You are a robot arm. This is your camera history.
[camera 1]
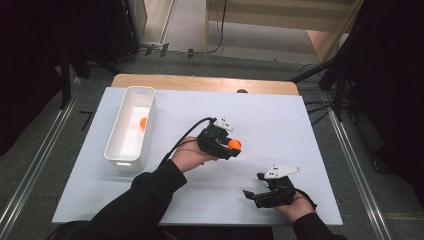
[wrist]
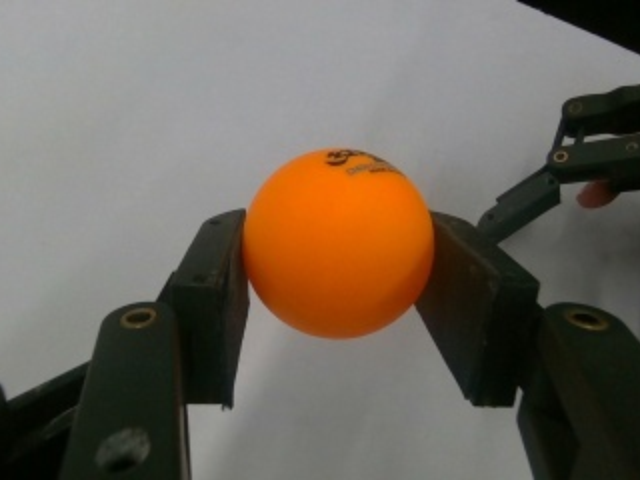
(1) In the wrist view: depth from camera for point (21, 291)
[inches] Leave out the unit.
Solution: 6.4
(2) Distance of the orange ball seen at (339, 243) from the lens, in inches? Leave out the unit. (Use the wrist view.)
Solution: 3.2
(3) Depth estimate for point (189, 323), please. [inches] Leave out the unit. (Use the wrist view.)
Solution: 2.9
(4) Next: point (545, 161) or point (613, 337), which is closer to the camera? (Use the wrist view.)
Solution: point (613, 337)
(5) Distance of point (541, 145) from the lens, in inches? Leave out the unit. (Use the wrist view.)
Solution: 10.5
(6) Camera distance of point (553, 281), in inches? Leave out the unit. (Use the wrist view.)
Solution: 8.8
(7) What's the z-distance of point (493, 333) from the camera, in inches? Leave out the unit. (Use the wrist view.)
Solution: 3.0
